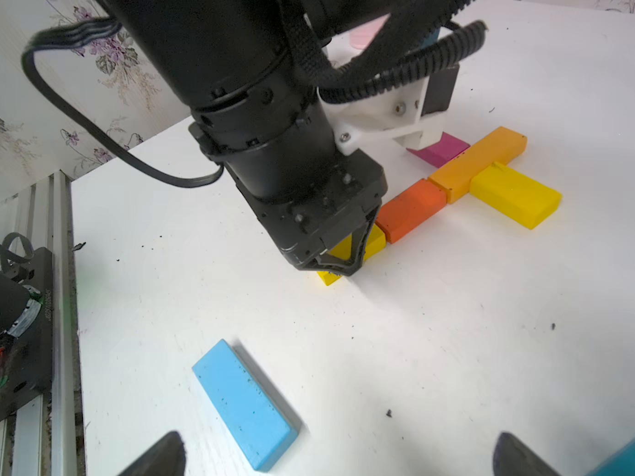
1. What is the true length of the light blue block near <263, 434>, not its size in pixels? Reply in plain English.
I'd put the light blue block near <263, 434> at 0.085 m.
